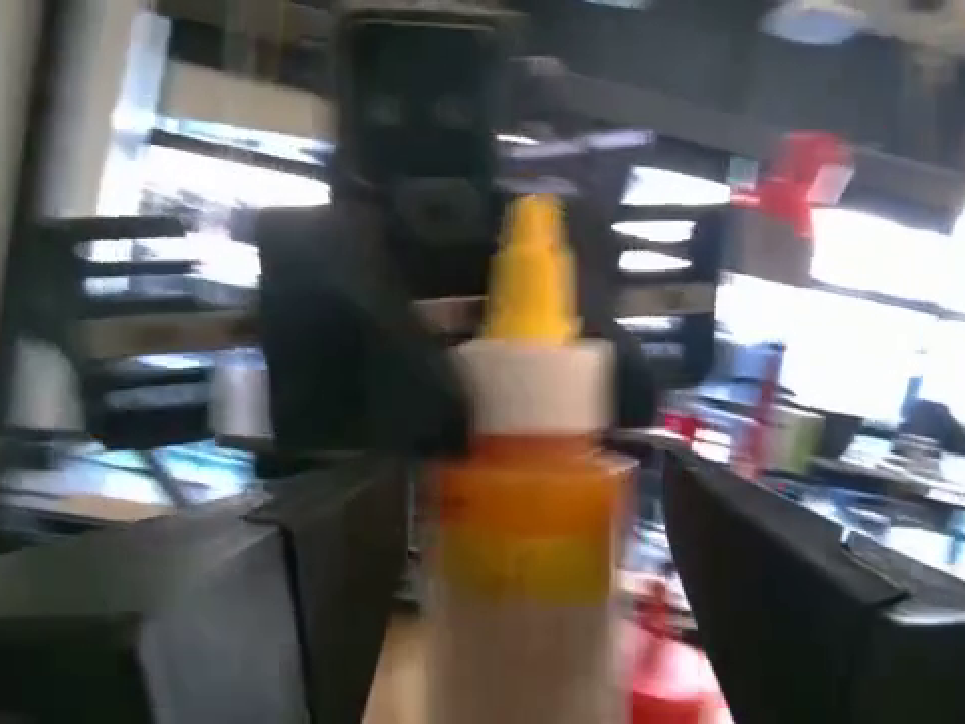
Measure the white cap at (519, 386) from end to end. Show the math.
Real span ≈ 2.3 cm
Endpoints: (469, 386), (610, 386)
Span in pixels = 610 - 469 = 141 px
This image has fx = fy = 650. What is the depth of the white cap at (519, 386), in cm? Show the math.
Depth = focal length · real span / span in pixels = 650 · 2.3 / 141 = 10.6 cm
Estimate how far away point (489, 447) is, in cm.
10.1
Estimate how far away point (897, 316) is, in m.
3.757
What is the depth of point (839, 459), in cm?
262.5
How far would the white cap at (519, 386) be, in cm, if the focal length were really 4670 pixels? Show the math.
Depth = focal length · real span / span in pixels = 4670 · 2.3 / 141 = 76.2 cm
